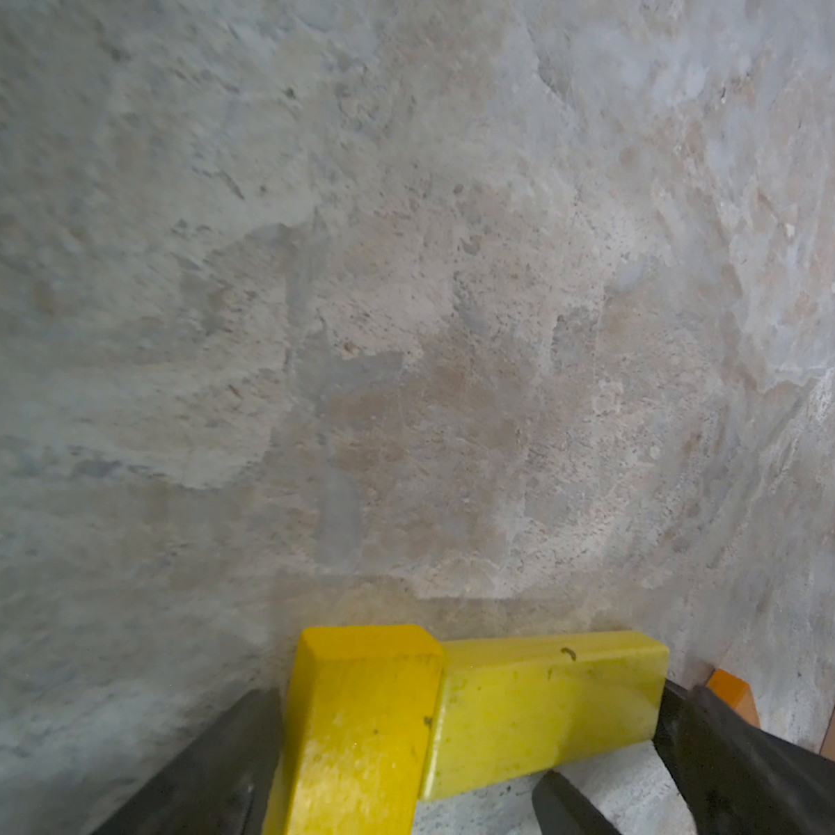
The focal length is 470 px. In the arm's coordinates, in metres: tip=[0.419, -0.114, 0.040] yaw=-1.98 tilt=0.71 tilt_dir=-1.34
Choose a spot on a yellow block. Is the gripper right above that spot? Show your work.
Yellow block: pixel (542, 703)
Spot straight below the gripper: (453, 679)
Gap right in the picture ≈ 0.027 m
Gap up in the picture ≈ -0.014 m
Picture right, in the arm's axes = (cos(yaw), sin(yaw)) = (cos(-1.98), sin(-1.98)) = (-0.398, -0.917)
Picture up, in the arm's axes = (-sin(yaw), cos(yaw)) = (0.917, -0.398)
Move = gap right × picture right + gap up × picture up = 0.027 × (-0.398, -0.917) + (-0.014) × (0.917, -0.398) = (-0.024, -0.019) m
New position = tip + move = (0.419, -0.114) + (-0.024, -0.019) = (0.395, -0.133) m
Distance to move = √((-0.024)² + (-0.019)²) = 0.031 m
Lined up (within 0.02 m)? 0.031 ≥ 0.02, so no
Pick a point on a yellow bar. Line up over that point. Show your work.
Yellow bar: pixel (366, 676)
Spot straight below the gripper: (453, 679)
Gap right in the picture ≈ -0.019 m
Gap up in the picture ≈ 0.007 m
Picture right, in the arm's axes = (cos(yaw), sin(yaw)) = (cos(-1.98), sin(-1.98)) = (-0.398, -0.917)
Picture up, in the arm's axes = (-sin(yaw), cos(yaw)) = (0.917, -0.398)
Move = gap right × picture right + gap up × picture up = -0.019 × (-0.398, -0.917) + 0.007 × (0.917, -0.398) = (0.014, 0.015) m
New position = tip + move = (0.419, -0.114) + (0.014, 0.015) = (0.433, -0.099) m
Distance to move = √(0.014² + 0.015²) = 0.021 m
Lined up already (within 0.02 m)? 0.021 ≥ 0.02, so no
